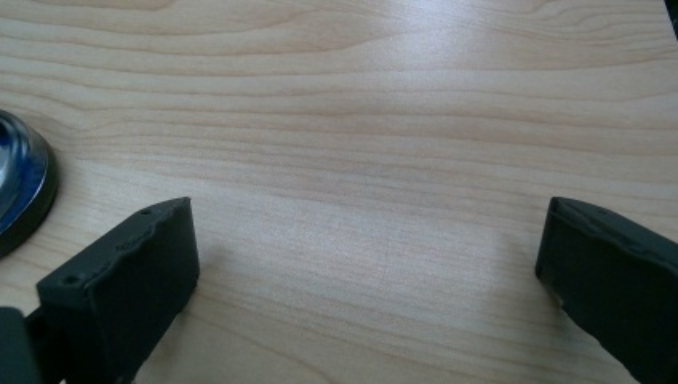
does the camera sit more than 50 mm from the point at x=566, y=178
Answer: yes
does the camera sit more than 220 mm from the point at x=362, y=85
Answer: no
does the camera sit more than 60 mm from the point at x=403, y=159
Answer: yes
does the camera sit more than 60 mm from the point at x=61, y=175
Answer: yes
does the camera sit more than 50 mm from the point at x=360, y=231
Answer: yes
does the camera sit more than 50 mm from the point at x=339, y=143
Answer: yes
